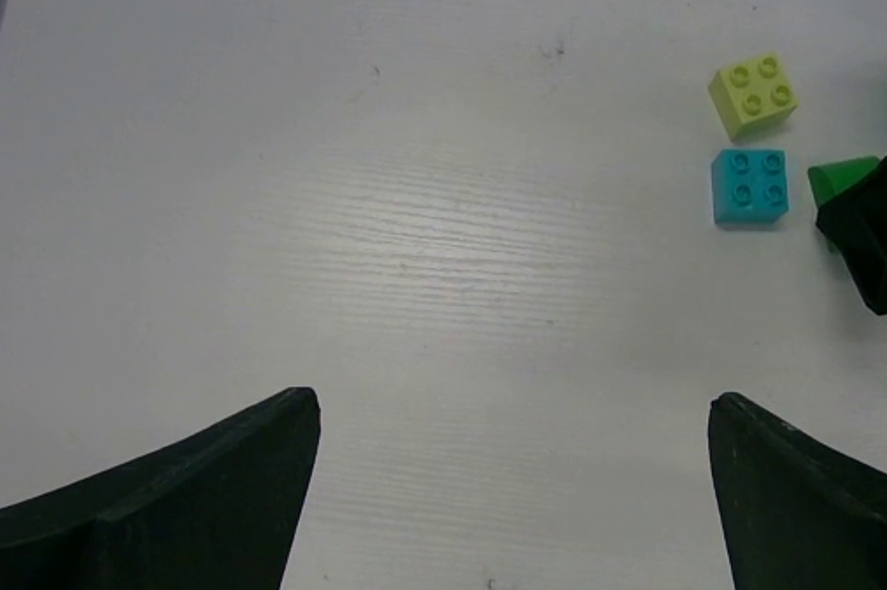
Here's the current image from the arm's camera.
Question: Find the distance between the green lego at (752, 93) and the camera. Report lengths in metres. Answer in JSON.
Answer: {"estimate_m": 0.334}

Question: In this image, is the cyan lego at (747, 177) narrower than 0.073 m? Answer in JSON.
Answer: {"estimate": true}

Question: distance camera the cyan lego at (747, 177)
Report lengths in metres. Answer in JSON.
Answer: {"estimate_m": 0.329}

Question: What would you say the width of the green lego at (752, 93) is (metres)? Answer in JSON.
Answer: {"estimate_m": 0.036}

Question: What's the 3D distance the cyan lego at (747, 177) to the green lego at (752, 93) (metres)? Answer in JSON.
Answer: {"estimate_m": 0.043}

